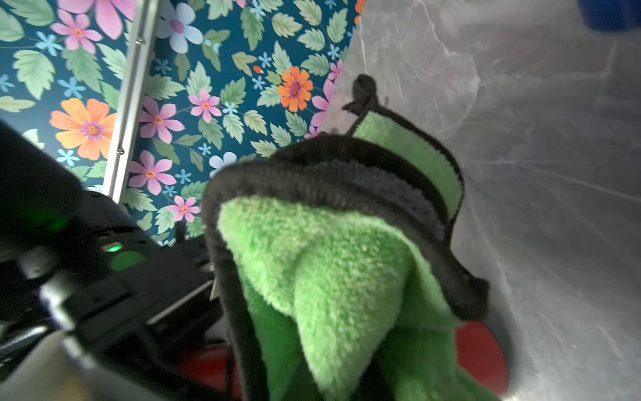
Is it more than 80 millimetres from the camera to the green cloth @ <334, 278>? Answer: no
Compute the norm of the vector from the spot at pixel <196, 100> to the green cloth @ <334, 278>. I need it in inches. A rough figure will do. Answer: 24 inches
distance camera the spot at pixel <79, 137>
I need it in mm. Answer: 469 millimetres
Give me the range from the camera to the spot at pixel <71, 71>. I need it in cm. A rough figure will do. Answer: 43 centimetres
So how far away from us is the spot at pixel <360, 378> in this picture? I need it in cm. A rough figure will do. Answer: 6 centimetres
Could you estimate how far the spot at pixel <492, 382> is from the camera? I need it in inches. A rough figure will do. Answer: 6 inches
